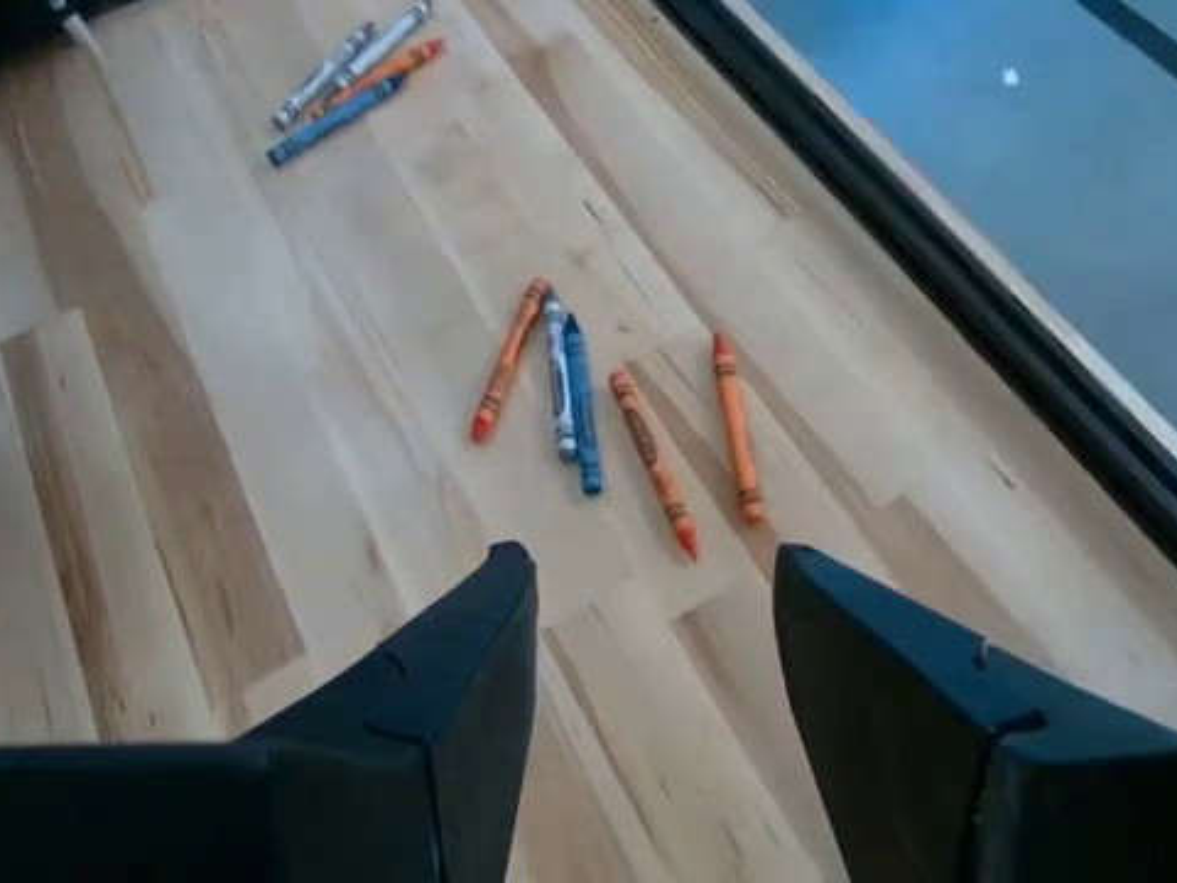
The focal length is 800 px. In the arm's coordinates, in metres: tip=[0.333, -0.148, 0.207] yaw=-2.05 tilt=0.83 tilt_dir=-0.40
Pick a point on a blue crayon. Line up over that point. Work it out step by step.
Blue crayon: pixel (592, 481)
Spot straight below the gripper: (676, 746)
Offset right in the picture ≈ -0.031 m
Offset up in the picture ≈ 0.107 m
Picture right, in the arm's axes = (cos(yaw), sin(yaw)) = (cos(-2.05), sin(-2.05)) = (-0.461, -0.887)
Picture up, in the arm's axes = (-sin(yaw), cos(yaw)) = (0.887, -0.461)
Move = offset right * picture right + offset up * picture up = -0.031 * (-0.461, -0.887) + 0.107 * (0.887, -0.461) = (0.109, -0.022) m
New position = tip + move = (0.333, -0.148) + (0.109, -0.022) = (0.442, -0.170) m
Length of the move = sqrt(0.109^2 + (-0.022)^2) = 0.111 m
Lined up before moving (within 0.02 m)? 0.111 >= 0.02, so no
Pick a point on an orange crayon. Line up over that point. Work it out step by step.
Orange crayon: pixel (494, 396)
Spot straight below the gripper: (676, 746)
Offset right in the picture ≈ -0.076 m
Offset up in the picture ≈ 0.150 m
Picture right, in the arm's axes = (cos(yaw), sin(yaw)) = (cos(-2.05), sin(-2.05)) = (-0.461, -0.887)
Picture up, in the arm's axes = (-sin(yaw), cos(yaw)) = (0.887, -0.461)
Move = offset right * picture right + offset up * picture up = -0.076 * (-0.461, -0.887) + 0.150 * (0.887, -0.461) = (0.168, -0.002) m
New position = tip + move = (0.333, -0.148) + (0.168, -0.002) = (0.501, -0.150) m
Length of the move = sqrt(0.168^2 + (-0.002)^2) = 0.168 m
Lined up before moving (within 0.02 m)? 0.168 >= 0.02, so no
